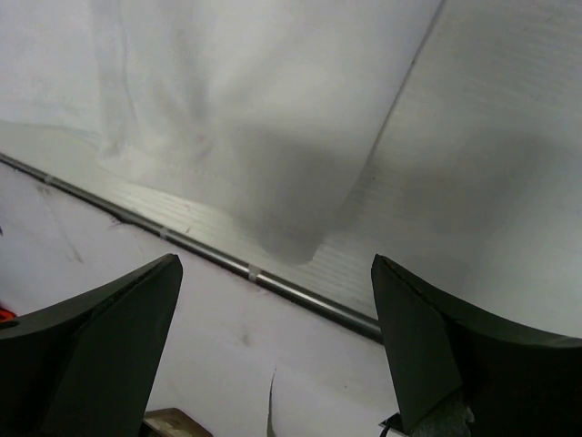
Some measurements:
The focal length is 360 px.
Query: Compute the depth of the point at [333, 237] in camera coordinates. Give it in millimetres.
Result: 167
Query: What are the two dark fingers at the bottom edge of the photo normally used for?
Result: They are used to grasp and hold objects.
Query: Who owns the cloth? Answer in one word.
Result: Unknown
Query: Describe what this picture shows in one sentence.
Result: A gripper's two dark fingers are held above a pale surface, where a white cloth lies near a thin dark rod that runs diagonally across the view.
